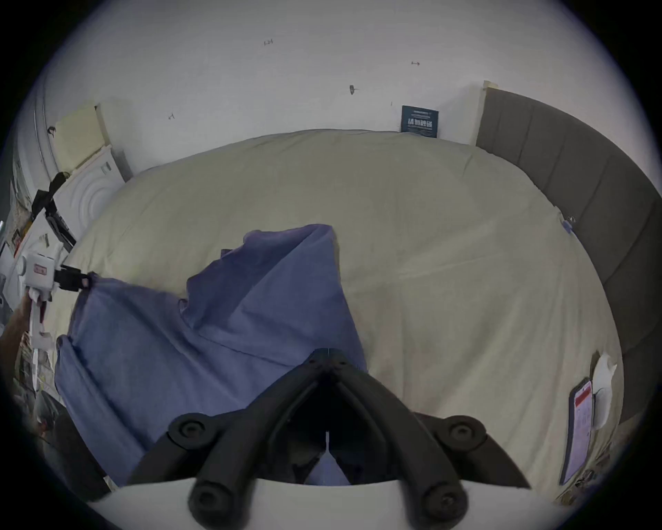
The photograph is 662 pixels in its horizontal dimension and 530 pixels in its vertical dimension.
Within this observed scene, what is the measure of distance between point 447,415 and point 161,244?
47.0cm

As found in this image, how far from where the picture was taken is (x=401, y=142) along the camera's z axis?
535 millimetres

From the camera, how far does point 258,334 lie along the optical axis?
16.6 centimetres

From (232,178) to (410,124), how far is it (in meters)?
0.78

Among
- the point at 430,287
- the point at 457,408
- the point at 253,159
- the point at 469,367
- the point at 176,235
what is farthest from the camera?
the point at 253,159

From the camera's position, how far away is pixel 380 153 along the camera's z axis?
0.45 meters

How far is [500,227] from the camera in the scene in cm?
23.8

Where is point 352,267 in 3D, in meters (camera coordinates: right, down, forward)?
(0.025, 0.002, 0.219)

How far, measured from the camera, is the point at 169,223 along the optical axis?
313mm

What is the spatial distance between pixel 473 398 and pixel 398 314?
0.12m

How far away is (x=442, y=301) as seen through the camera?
7.21 inches

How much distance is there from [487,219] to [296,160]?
0.44 meters

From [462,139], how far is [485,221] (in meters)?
0.78

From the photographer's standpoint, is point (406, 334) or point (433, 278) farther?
point (433, 278)

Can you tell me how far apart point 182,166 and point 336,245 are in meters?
0.86

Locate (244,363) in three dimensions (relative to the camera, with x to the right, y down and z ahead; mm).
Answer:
(-77, 87, 150)

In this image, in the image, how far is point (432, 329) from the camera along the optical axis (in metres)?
0.17

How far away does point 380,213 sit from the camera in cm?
27.6

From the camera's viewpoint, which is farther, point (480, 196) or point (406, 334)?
point (480, 196)

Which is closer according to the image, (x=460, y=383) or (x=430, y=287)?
(x=460, y=383)

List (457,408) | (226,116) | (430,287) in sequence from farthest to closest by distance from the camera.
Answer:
(226,116), (430,287), (457,408)

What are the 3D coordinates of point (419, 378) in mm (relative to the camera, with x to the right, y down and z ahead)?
(77, 98, 142)

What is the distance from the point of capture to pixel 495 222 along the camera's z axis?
24.6 cm
